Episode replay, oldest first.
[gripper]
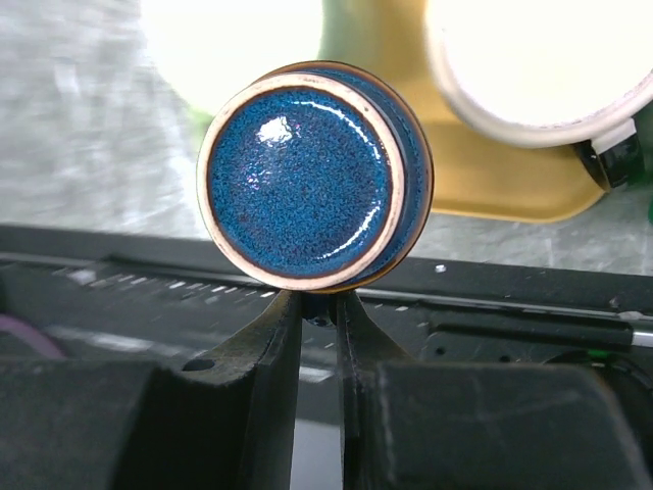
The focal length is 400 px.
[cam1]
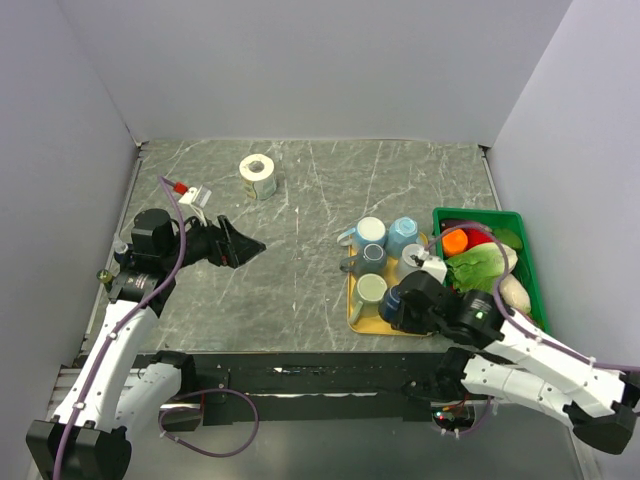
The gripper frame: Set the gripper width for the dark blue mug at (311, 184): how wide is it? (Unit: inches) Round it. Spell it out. Two inches.
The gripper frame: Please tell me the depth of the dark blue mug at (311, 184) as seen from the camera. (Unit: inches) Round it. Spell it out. Four inches.
